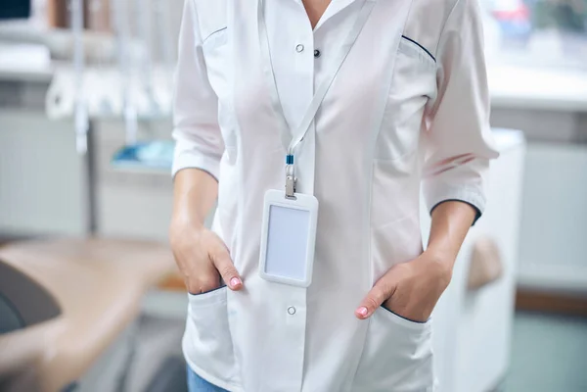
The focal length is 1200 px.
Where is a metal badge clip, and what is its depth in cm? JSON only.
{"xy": [290, 177], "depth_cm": 139.1}
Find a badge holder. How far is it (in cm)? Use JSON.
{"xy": [289, 234], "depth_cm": 141.5}
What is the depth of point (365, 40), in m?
1.383
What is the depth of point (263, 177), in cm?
143.4
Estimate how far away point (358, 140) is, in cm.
138.6
